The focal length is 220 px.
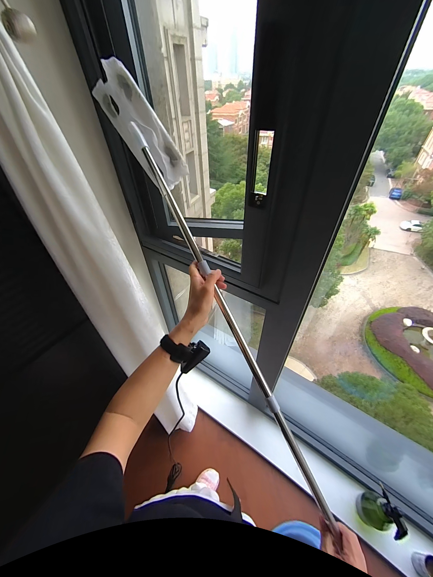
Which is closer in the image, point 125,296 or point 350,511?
point 125,296

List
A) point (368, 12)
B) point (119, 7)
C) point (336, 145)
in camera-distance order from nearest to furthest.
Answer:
point (368, 12), point (336, 145), point (119, 7)

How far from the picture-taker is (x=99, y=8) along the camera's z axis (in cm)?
50.0

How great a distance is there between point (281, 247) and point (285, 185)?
0.507 ft

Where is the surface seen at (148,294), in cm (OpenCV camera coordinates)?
(-36.0, 2.9, 114.6)

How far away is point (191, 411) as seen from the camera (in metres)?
1.28

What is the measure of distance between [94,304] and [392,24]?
73.0cm

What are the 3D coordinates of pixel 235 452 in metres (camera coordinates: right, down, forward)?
(0.116, 0.980, 1.290)

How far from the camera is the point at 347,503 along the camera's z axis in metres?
1.14

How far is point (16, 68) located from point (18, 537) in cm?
141.0

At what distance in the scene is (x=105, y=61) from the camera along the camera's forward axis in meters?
0.48

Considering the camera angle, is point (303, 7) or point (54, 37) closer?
point (303, 7)

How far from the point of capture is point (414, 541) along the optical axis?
1.00m

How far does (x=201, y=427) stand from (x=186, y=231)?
1397 mm

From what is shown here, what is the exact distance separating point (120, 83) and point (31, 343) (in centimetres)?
89.3

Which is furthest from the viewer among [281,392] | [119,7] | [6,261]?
[281,392]

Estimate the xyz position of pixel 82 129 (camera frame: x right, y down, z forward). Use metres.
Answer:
(-0.402, -0.476, 0.644)

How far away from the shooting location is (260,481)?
3.933 ft

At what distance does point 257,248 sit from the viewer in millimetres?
585

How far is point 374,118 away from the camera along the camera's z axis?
34.0cm

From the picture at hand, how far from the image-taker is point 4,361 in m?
0.76

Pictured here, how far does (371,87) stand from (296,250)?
30.9cm

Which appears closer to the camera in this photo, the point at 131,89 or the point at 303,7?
the point at 303,7
